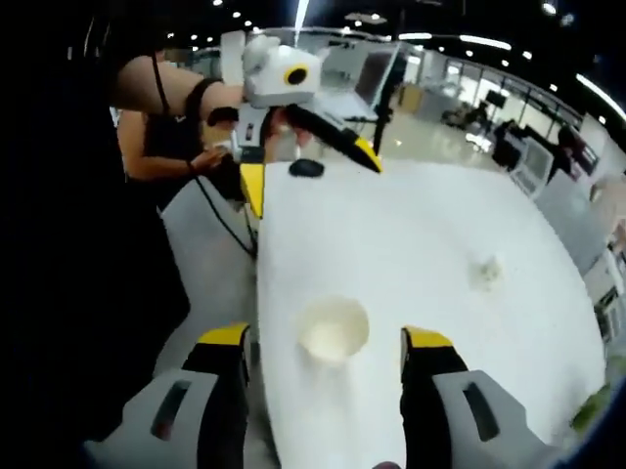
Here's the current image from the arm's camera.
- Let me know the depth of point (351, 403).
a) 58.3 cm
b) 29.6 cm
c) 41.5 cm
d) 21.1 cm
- d
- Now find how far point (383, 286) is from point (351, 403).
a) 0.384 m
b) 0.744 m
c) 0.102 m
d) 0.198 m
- d
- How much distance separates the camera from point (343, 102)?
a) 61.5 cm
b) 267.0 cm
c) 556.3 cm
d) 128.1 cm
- a
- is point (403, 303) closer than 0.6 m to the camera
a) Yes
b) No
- a
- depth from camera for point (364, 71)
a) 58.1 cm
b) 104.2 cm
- a
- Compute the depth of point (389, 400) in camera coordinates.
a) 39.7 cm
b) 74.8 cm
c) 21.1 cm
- c
